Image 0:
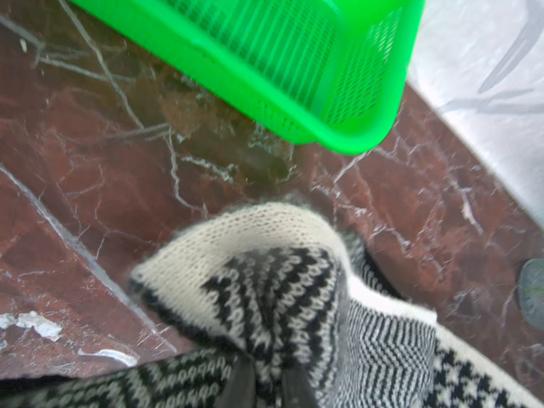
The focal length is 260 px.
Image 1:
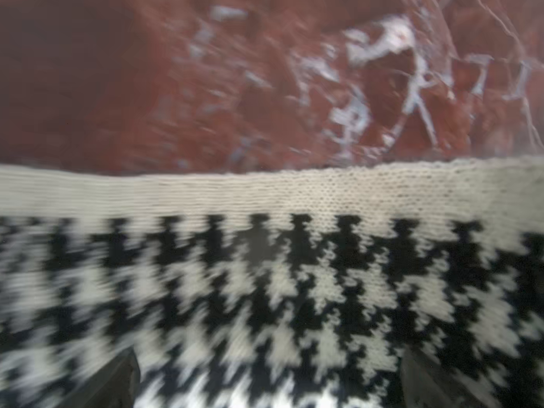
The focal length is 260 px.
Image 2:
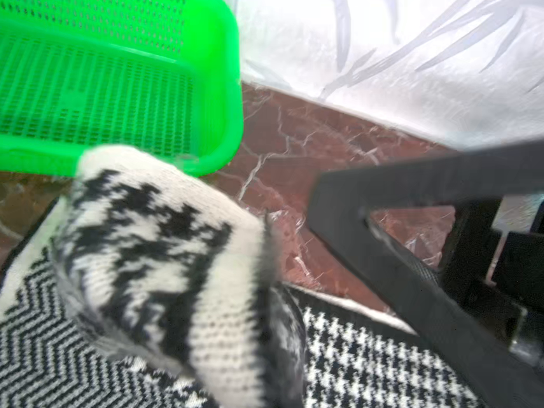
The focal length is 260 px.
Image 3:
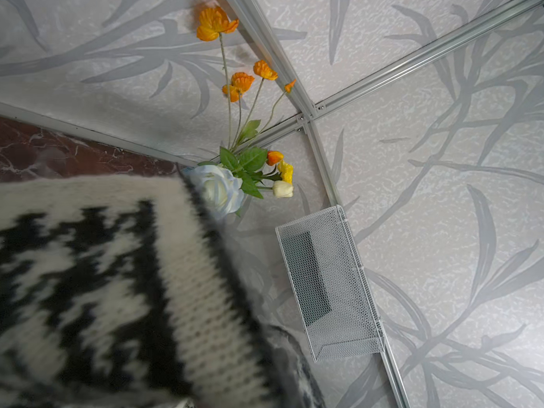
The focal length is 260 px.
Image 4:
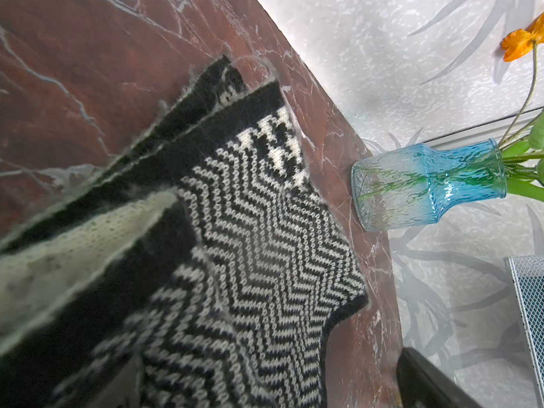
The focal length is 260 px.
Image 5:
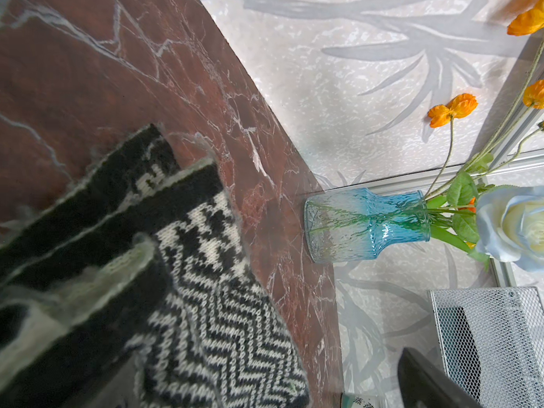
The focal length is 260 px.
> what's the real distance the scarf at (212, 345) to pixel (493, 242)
About 26.6 centimetres apart.
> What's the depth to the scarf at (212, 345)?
It's 15.5 centimetres away.
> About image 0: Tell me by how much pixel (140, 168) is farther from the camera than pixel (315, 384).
Pixel (140, 168) is 15.4 centimetres farther back.
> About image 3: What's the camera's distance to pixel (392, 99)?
About 73.4 centimetres from the camera.
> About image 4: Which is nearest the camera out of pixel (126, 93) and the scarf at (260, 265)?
Pixel (126, 93) is nearer.
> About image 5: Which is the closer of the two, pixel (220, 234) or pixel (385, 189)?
Pixel (220, 234), I think.
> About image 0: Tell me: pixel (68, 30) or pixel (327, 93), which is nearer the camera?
Pretty sure it's pixel (68, 30).
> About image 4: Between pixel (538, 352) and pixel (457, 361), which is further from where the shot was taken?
My answer is pixel (457, 361).
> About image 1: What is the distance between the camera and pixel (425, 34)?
It's roughly 16.9 centimetres from the lens.
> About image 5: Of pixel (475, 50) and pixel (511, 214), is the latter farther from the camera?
No.
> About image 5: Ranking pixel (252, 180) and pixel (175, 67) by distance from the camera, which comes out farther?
Pixel (252, 180) is further away.
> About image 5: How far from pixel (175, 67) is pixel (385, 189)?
approx 67.3 centimetres
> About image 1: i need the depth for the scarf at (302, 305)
About 11.9 centimetres from the camera.
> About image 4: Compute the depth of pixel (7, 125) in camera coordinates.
Close to 9.6 centimetres.
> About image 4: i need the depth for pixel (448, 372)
I'd estimate 58.7 centimetres.
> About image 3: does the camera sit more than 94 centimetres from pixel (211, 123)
No.
